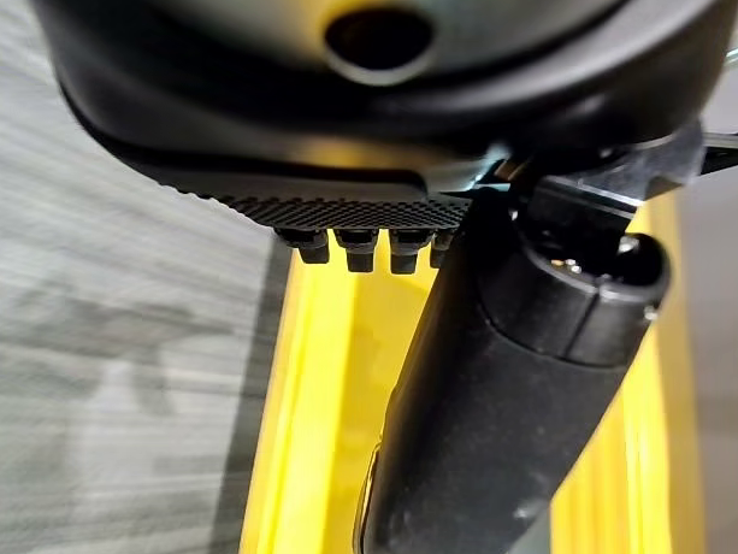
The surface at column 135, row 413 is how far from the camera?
56.3cm.
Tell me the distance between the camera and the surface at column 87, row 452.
51.9cm.
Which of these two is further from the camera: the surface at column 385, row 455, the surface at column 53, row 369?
The surface at column 53, row 369.
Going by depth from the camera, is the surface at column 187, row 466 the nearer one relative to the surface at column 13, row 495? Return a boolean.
False
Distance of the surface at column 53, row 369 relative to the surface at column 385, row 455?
59.3cm.
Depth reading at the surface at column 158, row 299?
60.6cm.
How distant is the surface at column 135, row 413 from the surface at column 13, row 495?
15.5cm.
